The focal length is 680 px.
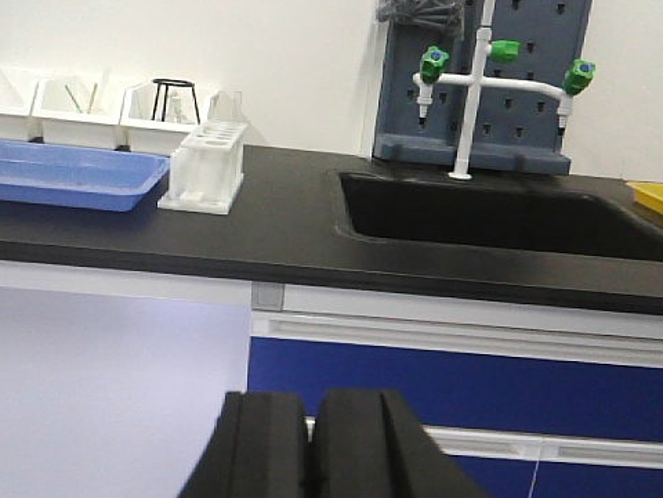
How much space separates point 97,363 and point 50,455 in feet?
0.724

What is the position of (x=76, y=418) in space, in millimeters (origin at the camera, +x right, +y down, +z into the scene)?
(-476, 317, 1259)

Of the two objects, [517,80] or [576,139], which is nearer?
[517,80]

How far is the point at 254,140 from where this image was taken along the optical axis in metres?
1.496

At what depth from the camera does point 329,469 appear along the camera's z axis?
0.095 metres

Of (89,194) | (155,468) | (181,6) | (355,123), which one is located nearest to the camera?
(89,194)

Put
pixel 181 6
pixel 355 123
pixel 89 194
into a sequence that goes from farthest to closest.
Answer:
pixel 355 123
pixel 181 6
pixel 89 194

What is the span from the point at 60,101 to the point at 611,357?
1.077m

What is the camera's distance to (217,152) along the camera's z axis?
95.3cm

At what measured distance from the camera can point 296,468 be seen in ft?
0.308

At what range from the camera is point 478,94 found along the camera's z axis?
132.6 centimetres

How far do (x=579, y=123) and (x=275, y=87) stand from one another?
0.668m

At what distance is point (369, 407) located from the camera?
0.362 feet

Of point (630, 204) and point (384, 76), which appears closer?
point (630, 204)

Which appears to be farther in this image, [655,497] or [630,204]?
[630,204]

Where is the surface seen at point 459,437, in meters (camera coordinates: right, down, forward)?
(0.166, 0.247, 0.895)

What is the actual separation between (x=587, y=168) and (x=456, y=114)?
1.098 ft

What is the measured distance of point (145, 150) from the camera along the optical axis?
4.185ft

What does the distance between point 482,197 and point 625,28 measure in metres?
0.501

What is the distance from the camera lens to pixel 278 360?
0.851 meters

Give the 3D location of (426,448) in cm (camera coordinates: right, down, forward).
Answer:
(1.3, 2.9, 9.7)

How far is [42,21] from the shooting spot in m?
1.396

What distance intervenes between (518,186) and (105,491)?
3.301 feet
